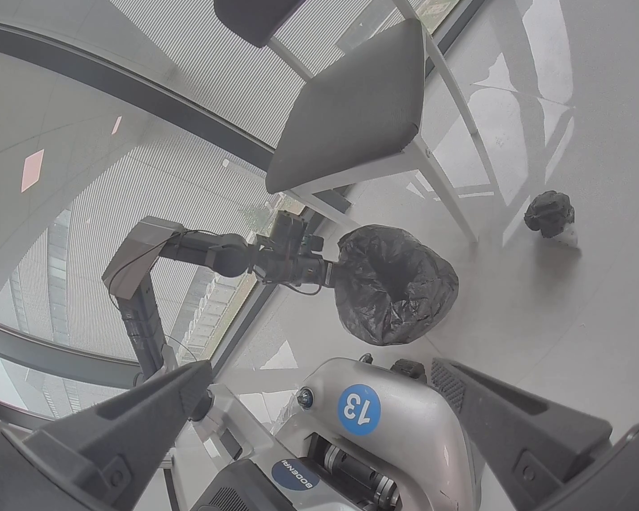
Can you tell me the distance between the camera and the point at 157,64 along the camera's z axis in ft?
1.630

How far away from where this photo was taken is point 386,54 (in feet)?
1.053

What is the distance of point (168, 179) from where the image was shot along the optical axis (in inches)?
28.65

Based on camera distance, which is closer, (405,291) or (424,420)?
(424,420)

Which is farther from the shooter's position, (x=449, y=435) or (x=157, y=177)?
(x=157, y=177)

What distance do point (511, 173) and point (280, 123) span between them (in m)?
0.780

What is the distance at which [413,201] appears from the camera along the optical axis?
71.6 cm

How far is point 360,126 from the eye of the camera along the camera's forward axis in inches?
12.58

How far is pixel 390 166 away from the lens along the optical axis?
32.8 cm

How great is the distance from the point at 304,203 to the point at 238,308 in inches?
32.54

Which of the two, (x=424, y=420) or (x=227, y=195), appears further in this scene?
(x=227, y=195)

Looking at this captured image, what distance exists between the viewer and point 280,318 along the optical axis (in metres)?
1.046

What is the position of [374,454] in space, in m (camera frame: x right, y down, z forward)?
(0.099, 0.358, 0.331)

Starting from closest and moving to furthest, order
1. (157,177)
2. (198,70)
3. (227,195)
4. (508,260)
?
(508,260) → (198,70) → (157,177) → (227,195)

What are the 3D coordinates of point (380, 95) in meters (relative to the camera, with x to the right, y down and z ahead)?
(0.096, -0.248, 0.306)

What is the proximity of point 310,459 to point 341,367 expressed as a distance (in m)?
0.221

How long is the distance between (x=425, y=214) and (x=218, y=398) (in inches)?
30.43

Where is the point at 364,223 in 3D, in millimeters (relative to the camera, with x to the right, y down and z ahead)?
(169, -117, 844)

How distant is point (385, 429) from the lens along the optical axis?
340mm

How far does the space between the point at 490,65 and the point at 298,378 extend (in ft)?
4.682

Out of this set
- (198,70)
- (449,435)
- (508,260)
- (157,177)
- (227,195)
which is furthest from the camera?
(227,195)

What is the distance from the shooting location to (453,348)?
508 millimetres

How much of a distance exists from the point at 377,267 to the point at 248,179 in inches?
24.79
